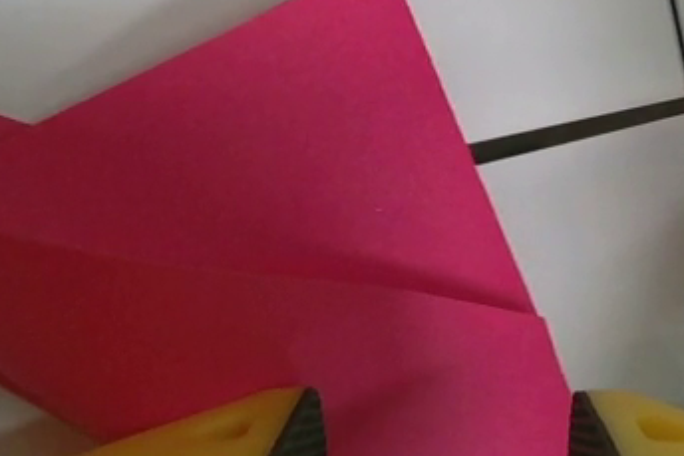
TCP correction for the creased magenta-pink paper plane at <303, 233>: 20 mm left, 12 mm up
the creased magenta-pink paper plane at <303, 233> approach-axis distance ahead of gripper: 22 mm
